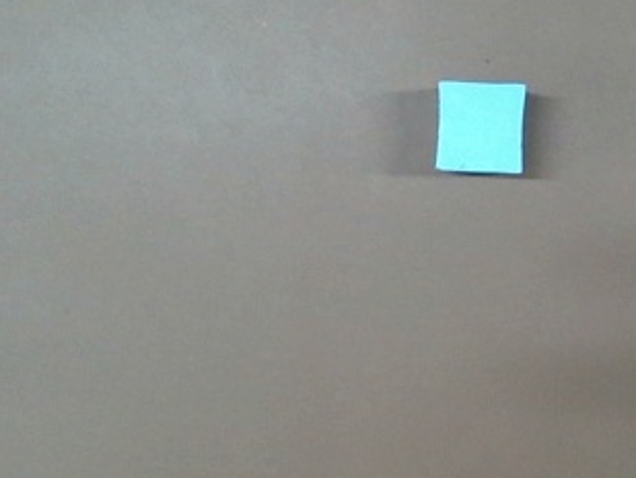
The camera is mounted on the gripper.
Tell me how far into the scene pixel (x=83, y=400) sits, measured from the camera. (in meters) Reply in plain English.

It's roughly 0.671 m from the lens.

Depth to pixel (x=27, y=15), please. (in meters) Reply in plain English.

About 0.647 m from the camera.

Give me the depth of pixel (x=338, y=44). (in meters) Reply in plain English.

Roughly 0.608 m from the viewpoint.

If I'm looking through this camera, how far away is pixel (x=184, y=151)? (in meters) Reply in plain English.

I'd say 0.636 m.

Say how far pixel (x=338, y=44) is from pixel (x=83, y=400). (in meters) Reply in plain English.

Straight line: 0.346 m.

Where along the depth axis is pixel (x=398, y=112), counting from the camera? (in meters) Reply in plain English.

Depth: 0.605 m.

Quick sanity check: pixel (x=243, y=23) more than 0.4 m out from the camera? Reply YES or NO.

YES

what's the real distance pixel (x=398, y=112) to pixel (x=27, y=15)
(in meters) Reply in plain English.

Best guess: 0.285 m.

